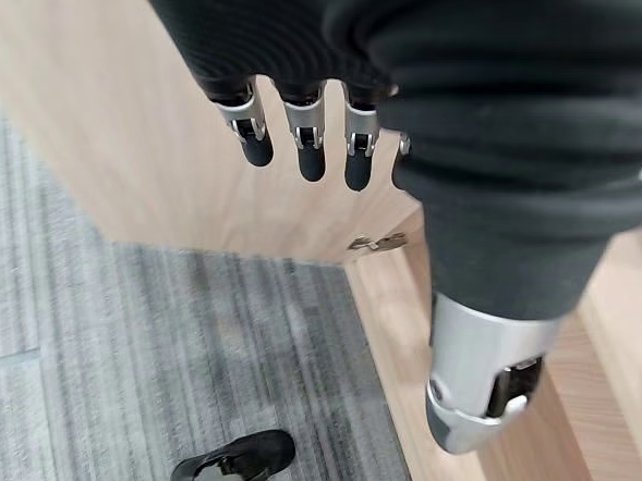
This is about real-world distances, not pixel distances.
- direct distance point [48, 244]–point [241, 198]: 15 inches
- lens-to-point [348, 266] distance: 27 inches
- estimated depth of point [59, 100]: 11 inches
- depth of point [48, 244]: 23 inches
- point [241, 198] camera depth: 17 inches
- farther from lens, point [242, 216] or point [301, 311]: point [301, 311]
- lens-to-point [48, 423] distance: 19 inches
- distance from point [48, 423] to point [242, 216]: 16 inches
